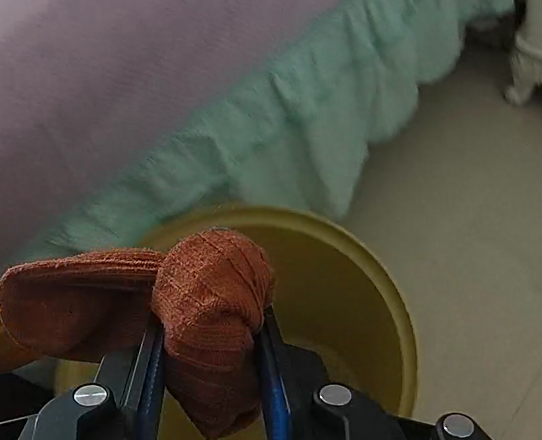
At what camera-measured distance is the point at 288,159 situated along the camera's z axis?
1.379ft

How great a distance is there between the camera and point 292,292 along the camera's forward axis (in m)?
0.443

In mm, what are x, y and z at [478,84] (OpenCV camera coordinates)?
(443, -275, 756)

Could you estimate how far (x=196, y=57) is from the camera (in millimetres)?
280

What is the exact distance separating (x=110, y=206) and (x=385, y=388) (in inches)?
10.28

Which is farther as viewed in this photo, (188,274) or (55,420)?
(188,274)

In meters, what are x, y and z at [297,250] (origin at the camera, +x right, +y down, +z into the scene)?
(0.024, 0.027, 0.368)

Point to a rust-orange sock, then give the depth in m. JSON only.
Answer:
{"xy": [209, 322], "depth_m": 0.098}

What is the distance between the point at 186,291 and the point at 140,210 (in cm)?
24.4

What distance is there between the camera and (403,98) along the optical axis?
0.526 meters

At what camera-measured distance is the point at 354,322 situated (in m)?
0.390

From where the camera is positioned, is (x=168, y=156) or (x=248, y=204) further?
(x=248, y=204)

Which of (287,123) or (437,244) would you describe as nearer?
(287,123)

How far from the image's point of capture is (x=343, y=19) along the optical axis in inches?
14.73

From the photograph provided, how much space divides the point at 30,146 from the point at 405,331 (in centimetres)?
27.3

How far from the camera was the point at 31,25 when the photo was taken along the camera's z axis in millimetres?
197

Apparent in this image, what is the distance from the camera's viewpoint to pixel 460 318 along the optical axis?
51.9cm

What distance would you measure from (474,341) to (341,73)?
0.383 m
